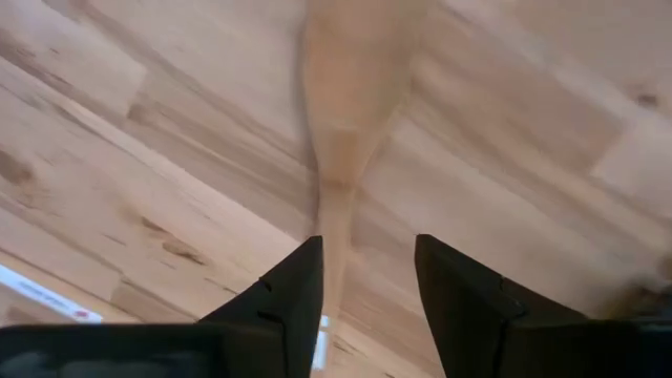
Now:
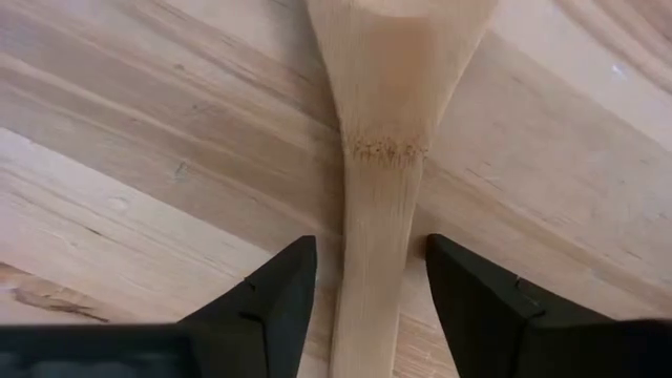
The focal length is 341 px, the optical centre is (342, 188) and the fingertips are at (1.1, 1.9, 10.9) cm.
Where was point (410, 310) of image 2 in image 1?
[355, 274]
